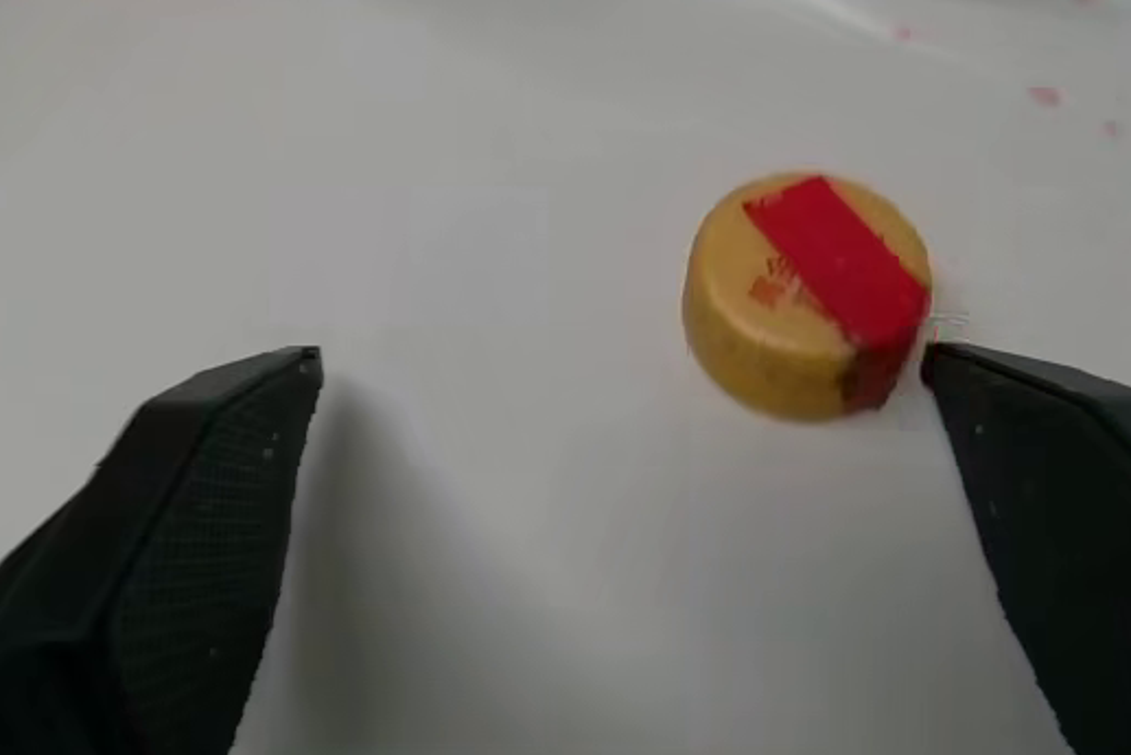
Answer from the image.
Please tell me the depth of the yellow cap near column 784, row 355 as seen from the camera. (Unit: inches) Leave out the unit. 3.8
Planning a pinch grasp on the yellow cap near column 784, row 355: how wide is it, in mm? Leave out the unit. 27
